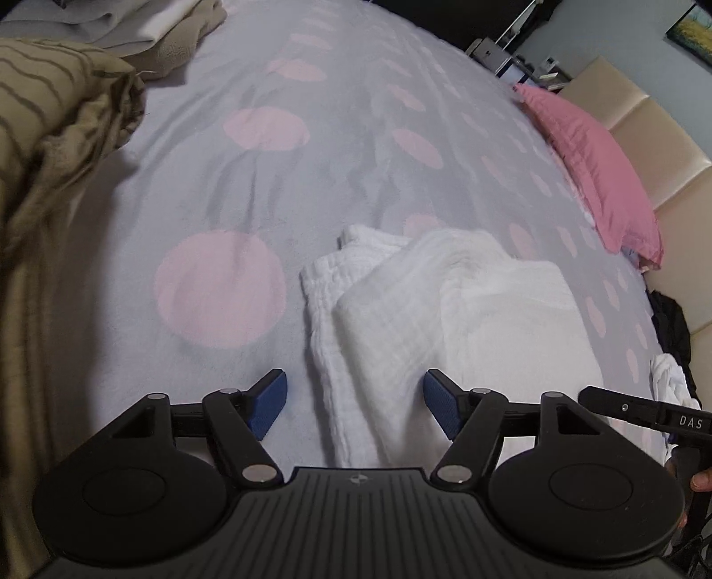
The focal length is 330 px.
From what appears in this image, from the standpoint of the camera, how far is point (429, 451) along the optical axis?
0.456ft

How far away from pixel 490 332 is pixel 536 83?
164.0cm

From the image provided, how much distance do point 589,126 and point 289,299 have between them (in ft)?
3.520

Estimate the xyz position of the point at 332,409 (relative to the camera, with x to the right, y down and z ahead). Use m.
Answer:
(-0.012, 0.051, 0.144)

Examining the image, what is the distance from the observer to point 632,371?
1.295 feet

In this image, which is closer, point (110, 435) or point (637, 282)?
point (110, 435)

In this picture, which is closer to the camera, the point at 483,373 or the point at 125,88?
the point at 125,88

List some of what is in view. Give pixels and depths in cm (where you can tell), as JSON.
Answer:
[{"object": "white garment", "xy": [444, 311]}, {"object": "striped tan garment", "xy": [53, 134]}, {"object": "pink pillow", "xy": [596, 168], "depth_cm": 68.0}, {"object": "grey bedspread", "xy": [275, 186], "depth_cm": 20.3}]

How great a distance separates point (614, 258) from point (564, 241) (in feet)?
1.157

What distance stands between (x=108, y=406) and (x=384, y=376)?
12.4 centimetres

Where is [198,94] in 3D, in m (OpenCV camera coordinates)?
(-0.131, -0.166, 0.208)

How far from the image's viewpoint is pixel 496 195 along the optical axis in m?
0.379

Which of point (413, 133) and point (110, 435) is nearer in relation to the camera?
point (110, 435)

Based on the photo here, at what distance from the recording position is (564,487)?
0.159 feet

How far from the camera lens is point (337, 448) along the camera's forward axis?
0.138m

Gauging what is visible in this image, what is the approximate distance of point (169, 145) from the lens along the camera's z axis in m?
0.173

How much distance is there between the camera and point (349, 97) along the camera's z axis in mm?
318

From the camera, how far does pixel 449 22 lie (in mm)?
1402
